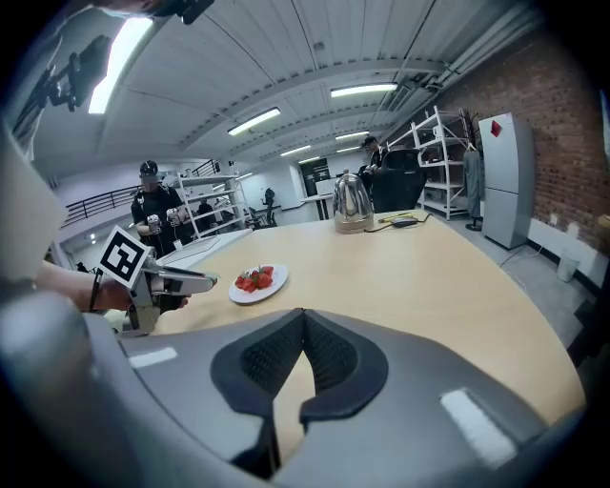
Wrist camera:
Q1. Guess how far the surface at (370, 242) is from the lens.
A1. 16.1 inches, roughly.

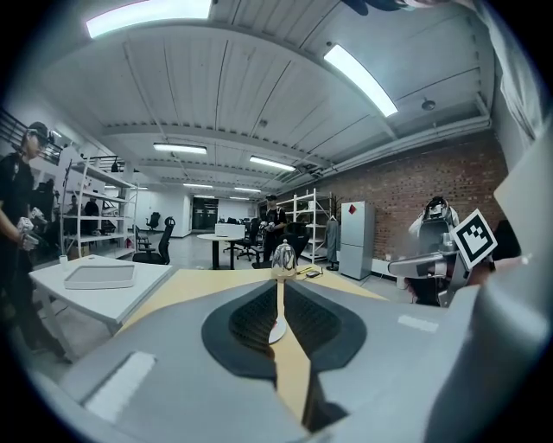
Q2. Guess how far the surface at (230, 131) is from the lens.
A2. 89.6 inches, roughly.

